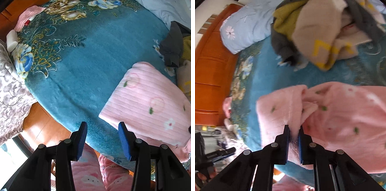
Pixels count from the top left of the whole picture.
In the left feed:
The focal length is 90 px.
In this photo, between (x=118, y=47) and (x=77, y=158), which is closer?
(x=77, y=158)

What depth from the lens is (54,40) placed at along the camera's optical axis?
27.3 cm

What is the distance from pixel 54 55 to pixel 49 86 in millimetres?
111

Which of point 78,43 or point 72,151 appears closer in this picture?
point 72,151

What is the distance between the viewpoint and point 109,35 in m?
0.280

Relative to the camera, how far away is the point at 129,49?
282 millimetres

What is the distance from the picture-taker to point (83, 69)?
27.8cm

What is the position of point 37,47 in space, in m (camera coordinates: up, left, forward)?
(0.196, 0.237, 0.271)

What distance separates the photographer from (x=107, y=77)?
28.0cm

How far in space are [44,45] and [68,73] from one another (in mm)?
167

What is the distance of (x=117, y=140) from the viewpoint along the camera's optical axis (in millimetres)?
275

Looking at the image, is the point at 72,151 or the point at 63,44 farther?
the point at 63,44

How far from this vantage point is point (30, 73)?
272 mm

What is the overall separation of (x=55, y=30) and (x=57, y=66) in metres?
0.176

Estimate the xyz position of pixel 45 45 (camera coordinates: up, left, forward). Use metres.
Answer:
(0.193, 0.198, 0.272)

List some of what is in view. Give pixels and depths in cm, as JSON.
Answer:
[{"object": "wooden floor", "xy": [33, 126], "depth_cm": 69.7}]

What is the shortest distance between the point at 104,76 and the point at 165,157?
0.861ft

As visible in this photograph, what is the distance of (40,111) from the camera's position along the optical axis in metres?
0.693
